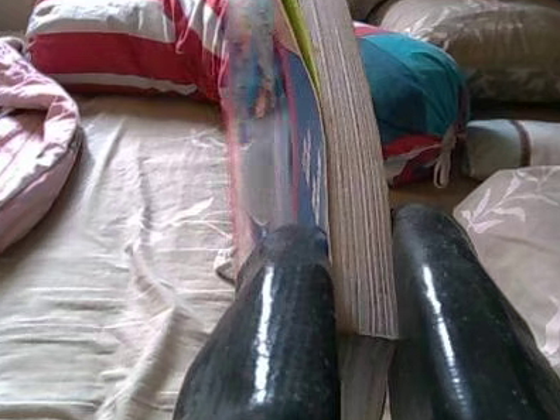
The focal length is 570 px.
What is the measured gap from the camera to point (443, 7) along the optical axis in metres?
0.909

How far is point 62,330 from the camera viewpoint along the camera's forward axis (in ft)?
2.008

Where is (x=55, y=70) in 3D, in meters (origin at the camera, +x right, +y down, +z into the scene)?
(-0.401, -0.251, 1.038)

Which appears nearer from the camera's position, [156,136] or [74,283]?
[74,283]

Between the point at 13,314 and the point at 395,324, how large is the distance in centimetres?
64.1

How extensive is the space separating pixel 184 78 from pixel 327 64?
0.918 meters

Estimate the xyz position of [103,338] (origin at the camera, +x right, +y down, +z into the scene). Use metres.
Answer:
(-0.183, 0.134, 0.602)

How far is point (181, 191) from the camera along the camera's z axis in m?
0.815

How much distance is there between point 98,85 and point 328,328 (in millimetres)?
1055

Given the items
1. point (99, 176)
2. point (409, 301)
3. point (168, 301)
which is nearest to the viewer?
point (409, 301)

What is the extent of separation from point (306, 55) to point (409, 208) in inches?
1.25

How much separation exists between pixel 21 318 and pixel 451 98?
57.2 cm

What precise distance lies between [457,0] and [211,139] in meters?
0.470

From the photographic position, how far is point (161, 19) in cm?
95.4

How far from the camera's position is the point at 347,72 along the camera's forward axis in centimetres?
9.4

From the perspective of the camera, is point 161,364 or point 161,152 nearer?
point 161,364

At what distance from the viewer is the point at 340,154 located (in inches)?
3.42

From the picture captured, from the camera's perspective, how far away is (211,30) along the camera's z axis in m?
0.921

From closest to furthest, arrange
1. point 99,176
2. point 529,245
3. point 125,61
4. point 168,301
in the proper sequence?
1. point 529,245
2. point 168,301
3. point 99,176
4. point 125,61

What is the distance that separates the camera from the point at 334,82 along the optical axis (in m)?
0.093

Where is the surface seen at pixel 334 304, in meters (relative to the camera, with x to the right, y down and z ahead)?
(0.007, 0.012, 0.069)

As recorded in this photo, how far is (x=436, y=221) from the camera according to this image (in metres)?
0.083

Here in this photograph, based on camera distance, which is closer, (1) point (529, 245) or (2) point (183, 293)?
(1) point (529, 245)
